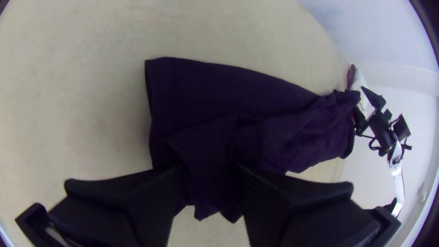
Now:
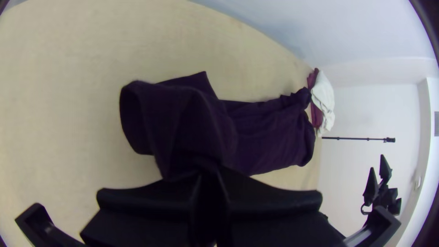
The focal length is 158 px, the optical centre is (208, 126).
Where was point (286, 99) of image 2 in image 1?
[340, 94]
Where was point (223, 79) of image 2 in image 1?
[299, 67]
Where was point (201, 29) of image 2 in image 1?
[281, 10]
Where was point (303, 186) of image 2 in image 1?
[333, 178]
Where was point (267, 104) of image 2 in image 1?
[328, 97]
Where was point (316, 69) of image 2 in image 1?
[353, 66]
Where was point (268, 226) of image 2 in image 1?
on the gripper
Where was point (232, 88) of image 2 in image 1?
[305, 77]
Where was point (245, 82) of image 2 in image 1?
[313, 73]
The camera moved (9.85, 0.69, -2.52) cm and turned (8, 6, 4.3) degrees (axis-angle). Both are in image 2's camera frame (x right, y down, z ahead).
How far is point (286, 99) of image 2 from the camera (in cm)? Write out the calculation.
Same point in image 1: (340, 94)
Lens distortion: too large to triangulate
Depth ≈ 36.4 cm
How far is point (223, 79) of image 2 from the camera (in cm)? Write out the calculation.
Same point in image 1: (299, 67)
Lens distortion: too large to triangulate
Depth ≈ 28.0 cm
